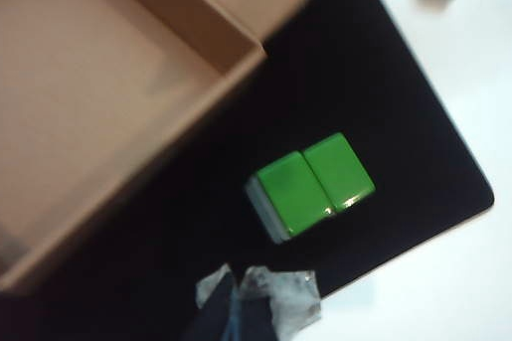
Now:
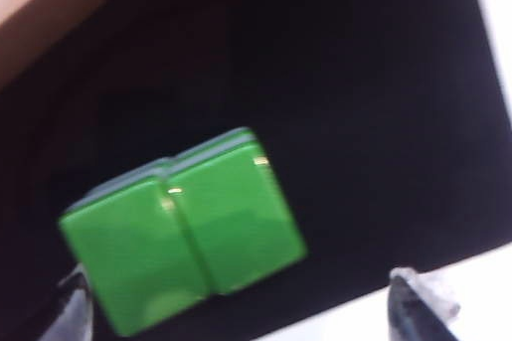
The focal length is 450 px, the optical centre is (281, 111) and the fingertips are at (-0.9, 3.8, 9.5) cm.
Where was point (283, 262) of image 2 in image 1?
[366, 191]
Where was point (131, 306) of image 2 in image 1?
[295, 213]
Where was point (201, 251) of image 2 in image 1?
[325, 186]
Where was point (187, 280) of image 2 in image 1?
[321, 201]
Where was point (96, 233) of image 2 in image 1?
[275, 178]
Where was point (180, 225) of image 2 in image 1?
[313, 175]
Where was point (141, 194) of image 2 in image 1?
[294, 161]
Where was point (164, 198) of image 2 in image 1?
[304, 162]
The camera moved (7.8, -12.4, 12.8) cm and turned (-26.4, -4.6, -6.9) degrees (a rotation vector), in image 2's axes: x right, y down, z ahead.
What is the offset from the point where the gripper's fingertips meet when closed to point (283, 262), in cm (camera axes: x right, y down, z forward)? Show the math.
Match in image 1: (366, 191)
Lens distortion: small
Without the rotation = (366, 191) rotated by (26.4, 4.6, 6.9) degrees = (409, -8)
Shift in y = -8 − 262 = -270 px
Pixels from centre = -8 − 111 = -119 px
Depth = (focal length × move down − pixels from centre × move ahead) / shift = (450 × (-12.4) − (-119) × 12.8) / (-270) = (-5580 − (-1523.2)) / (-270) = -4056.8 / (-270) = 15.0 cm
Right of the camera = (x − centre x) × depth / focal length = (283 − 281) × 15.0 / 450 = 0.1 cm
Down from the camera = (y − centre y) × depth / focal length = (262 − 111) × 15.0 / 450 = 5.0 cm
From the fingertips = (right, down, depth) − fingertips = (0.1, 5.0, 15.0) − (-0.9, 3.8, 9.5) = (1.0, 1.2, 5.5) cm
Between the fingers? no
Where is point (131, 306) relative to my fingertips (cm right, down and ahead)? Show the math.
Match in image 1: (295, 213)
Lens distortion: small
Without the rotation = (295, 213) rotated by (26.4, 4.6, 6.9) degrees = (332, 6)
Shift in y = 6 − 306 = -300 px
Pixels from centre = 6 − 111 = -105 px
Depth = (focal length × move down − pixels from centre × move ahead) / shift = (450 × (-12.4) − (-105) × 12.8) / (-300) = (-5580 − (-1344)) / (-300) = -4236 / (-300) = 14.1 cm
Right of the camera = (x − centre x) × depth / focal length = (131 − 281) × 14.1 / 450 = -4.7 cm
Down from the camera = (y − centre y) × depth / focal length = (306 − 111) × 14.1 / 450 = 6.1 cm
From the fingertips = (right, down, depth) − fingertips = (-4.7, 6.1, 14.1) − (-0.9, 3.8, 9.5) = (-3.8, 2.3, 4.6) cm
Between the fingers? no
